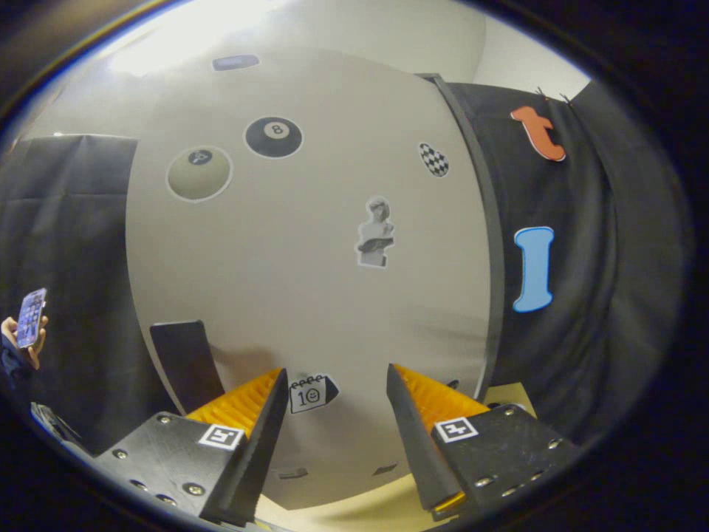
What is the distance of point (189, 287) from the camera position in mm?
113

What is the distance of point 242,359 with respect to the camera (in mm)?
126

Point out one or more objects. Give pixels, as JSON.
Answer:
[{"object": "tall pale grey cabinet door", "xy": [300, 281]}, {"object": "dark flat handle", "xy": [182, 362]}, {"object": "pale yellow tabletop", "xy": [367, 510]}, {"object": "phone", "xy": [32, 318]}]

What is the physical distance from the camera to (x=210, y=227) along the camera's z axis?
0.12m

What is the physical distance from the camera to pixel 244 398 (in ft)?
0.29

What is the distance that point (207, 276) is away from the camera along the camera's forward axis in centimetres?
11.9

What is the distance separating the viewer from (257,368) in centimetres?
13.0

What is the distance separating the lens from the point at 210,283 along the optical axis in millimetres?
119

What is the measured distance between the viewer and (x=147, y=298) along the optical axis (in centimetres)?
9.8
